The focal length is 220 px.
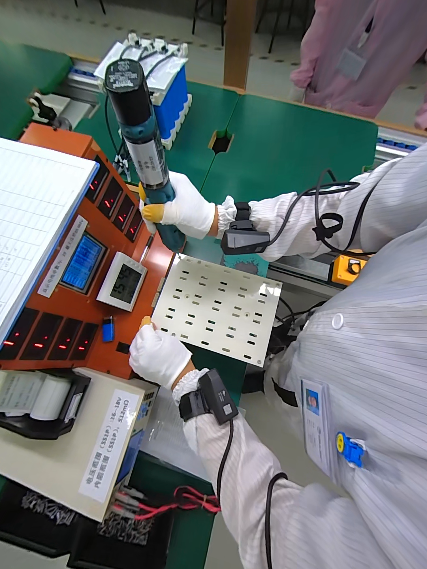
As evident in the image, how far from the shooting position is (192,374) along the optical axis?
36.8 centimetres

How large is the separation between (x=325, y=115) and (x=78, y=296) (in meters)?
0.986

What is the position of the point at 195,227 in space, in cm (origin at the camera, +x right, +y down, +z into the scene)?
(-2.6, -8.3, 32.0)

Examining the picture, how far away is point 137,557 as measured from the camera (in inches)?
16.95

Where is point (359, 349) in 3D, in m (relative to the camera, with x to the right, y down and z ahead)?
(0.154, 0.068, 0.233)

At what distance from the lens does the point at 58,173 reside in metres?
0.351

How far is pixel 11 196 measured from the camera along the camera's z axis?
1.116 ft

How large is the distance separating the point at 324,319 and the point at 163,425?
18.16 inches

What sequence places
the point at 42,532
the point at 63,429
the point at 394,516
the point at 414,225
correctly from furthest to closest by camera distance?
the point at 42,532 > the point at 63,429 > the point at 414,225 > the point at 394,516

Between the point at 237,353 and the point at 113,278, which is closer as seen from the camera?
the point at 237,353

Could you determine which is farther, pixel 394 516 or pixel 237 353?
pixel 237 353

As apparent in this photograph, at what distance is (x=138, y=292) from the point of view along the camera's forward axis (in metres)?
0.528

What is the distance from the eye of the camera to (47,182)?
34.7 cm

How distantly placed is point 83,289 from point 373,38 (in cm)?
117.6

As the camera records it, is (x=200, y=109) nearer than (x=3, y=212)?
No

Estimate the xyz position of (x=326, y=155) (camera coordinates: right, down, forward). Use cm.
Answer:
(42.7, -48.7, 83.3)

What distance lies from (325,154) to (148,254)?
0.767 meters

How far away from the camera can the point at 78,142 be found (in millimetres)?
385

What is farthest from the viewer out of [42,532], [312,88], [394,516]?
[312,88]

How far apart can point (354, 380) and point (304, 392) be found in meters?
0.099

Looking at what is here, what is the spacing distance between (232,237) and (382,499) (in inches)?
11.45

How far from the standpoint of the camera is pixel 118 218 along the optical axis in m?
0.495

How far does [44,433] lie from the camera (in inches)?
15.04
